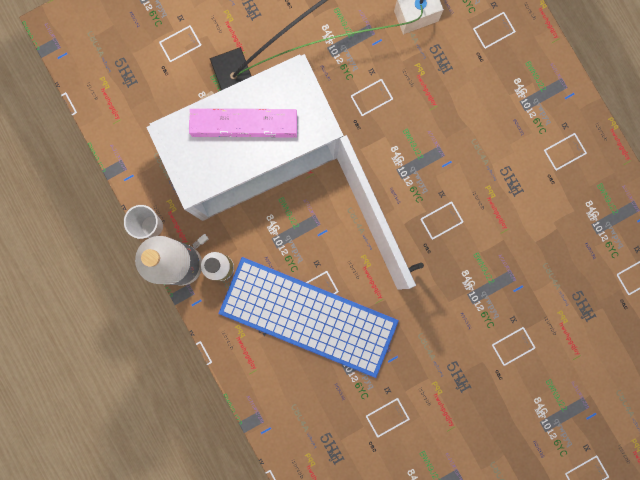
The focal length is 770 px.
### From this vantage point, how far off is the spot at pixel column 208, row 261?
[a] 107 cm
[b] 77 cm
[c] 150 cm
[c] 150 cm

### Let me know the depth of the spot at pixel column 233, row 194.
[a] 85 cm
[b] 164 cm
[b] 164 cm

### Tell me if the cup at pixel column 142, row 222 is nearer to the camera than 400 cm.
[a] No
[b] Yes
[b] Yes

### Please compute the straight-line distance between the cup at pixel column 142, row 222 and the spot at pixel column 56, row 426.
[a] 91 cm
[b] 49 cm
[a] 91 cm

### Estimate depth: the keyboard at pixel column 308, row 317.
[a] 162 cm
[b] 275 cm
[a] 162 cm

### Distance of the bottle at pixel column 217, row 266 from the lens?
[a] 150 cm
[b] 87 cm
[a] 150 cm

